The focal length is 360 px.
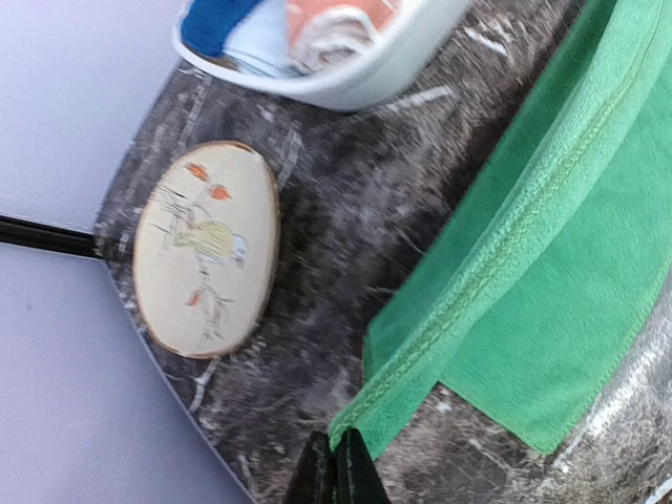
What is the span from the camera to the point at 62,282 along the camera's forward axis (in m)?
0.419

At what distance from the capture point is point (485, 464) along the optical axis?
186mm

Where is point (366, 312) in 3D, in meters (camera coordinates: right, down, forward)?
(0.028, 0.041, 0.244)

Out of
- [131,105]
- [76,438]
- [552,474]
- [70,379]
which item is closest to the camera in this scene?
[552,474]

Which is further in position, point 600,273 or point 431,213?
point 431,213

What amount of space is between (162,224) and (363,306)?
23.7cm

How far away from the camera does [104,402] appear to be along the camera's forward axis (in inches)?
12.14

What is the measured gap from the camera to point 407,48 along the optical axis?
0.662 feet

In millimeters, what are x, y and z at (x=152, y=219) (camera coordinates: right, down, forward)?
(-187, -36, 355)

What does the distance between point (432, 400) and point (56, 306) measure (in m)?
0.452

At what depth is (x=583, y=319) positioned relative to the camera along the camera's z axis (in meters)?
0.172

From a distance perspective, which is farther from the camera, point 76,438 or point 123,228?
point 123,228

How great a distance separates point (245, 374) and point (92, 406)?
181mm

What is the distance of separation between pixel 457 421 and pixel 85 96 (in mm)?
562

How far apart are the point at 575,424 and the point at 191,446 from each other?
1.135ft

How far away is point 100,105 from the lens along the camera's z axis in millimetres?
414

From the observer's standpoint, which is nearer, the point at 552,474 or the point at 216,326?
the point at 552,474

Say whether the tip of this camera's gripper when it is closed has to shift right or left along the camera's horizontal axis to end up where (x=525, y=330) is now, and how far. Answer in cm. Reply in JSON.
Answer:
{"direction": "right", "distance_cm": 11.5}

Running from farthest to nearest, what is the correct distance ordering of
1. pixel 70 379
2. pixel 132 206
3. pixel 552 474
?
pixel 132 206
pixel 70 379
pixel 552 474

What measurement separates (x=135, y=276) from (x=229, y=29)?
263 mm

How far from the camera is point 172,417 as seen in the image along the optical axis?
0.345 m

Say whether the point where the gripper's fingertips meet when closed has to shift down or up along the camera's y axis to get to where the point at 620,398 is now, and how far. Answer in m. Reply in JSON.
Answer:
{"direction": "down", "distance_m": 0.032}

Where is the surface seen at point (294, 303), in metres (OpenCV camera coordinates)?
(-0.025, 0.039, 0.274)

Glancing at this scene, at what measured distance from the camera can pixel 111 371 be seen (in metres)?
0.354

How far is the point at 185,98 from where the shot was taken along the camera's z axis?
1.317 feet

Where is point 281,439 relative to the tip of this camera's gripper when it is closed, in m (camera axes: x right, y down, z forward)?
(-0.038, 0.095, 0.169)

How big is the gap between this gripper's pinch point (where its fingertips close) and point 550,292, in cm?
16.1
